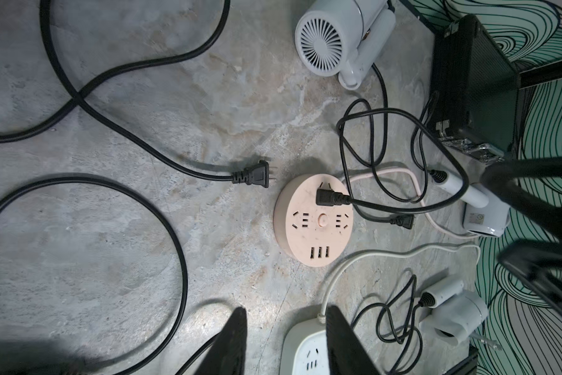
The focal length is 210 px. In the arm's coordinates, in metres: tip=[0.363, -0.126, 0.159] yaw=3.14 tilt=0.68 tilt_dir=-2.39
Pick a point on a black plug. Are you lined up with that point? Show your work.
Black plug: pixel (404, 220)
Spot straight below the gripper: (214, 241)
Offset right in the image ≈ 0.325 m
Offset up in the image ≈ -0.001 m
Image right, in the arm's axes = (cos(yaw), sin(yaw)) = (cos(3.14), sin(3.14)) = (-1.000, 0.002)
Image up, in the arm's axes = (-sin(yaw), cos(yaw)) = (-0.002, -1.000)
Move = offset right × image right + offset up × image up = 0.325 × (-1.000, 0.002) + (-0.001) × (-0.002, -1.000) = (-0.325, 0.002) m
New position = tip + move = (0.363, -0.126) + (-0.325, 0.002) = (0.038, -0.124) m
Length of the move = √((-0.325)² + 0.002²) = 0.325 m
Lined up (within 0.02 m)? 0.325 ≥ 0.02, so no
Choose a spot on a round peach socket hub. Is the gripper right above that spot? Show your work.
Round peach socket hub: pixel (312, 229)
Spot straight below the gripper: (214, 241)
Offset right in the image ≈ 0.108 m
Offset up in the image ≈ 0.006 m
Image right, in the arm's axes = (cos(yaw), sin(yaw)) = (cos(3.14), sin(3.14)) = (-1.000, 0.002)
Image up, in the arm's axes = (-sin(yaw), cos(yaw)) = (-0.002, -1.000)
Move = offset right × image right + offset up × image up = 0.108 × (-1.000, 0.002) + 0.006 × (-0.002, -1.000) = (-0.108, -0.006) m
New position = tip + move = (0.363, -0.126) + (-0.108, -0.006) = (0.255, -0.132) m
Length of the move = √((-0.108)² + (-0.006)²) = 0.108 m
Lined up (within 0.02 m)? 0.108 ≥ 0.02, so no
